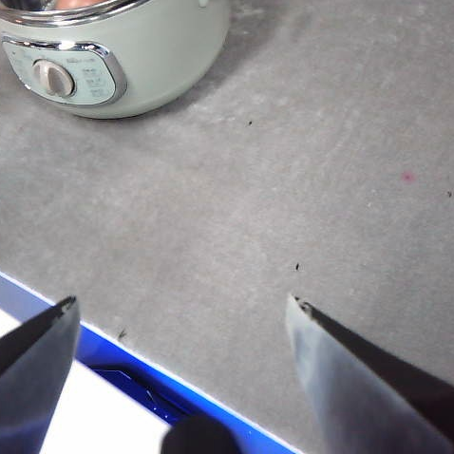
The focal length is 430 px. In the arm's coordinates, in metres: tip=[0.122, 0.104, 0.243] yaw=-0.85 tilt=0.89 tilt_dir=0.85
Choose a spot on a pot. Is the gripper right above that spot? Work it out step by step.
Pot: pixel (156, 55)
Where the gripper would land: (234, 412)
Gap right in the image ≈ -0.055 m
Gap up in the image ≈ 0.291 m
Image right, in the arm's axes = (cos(yaw), sin(yaw)) = (cos(-0.85), sin(-0.85)) = (0.660, -0.751)
Image up, in the arm's axes = (-sin(yaw), cos(yaw)) = (0.751, 0.660)
Move = gap right × image right + gap up × image up = -0.055 × (0.660, -0.751) + 0.291 × (0.751, 0.660) = (0.182, 0.233) m
New position = tip + move = (0.122, 0.104) + (0.182, 0.233) = (0.304, 0.337) m
Distance to move = √(0.182² + 0.233²) = 0.296 m
Lined up (within 0.02 m)? 0.296 ≥ 0.02, so no
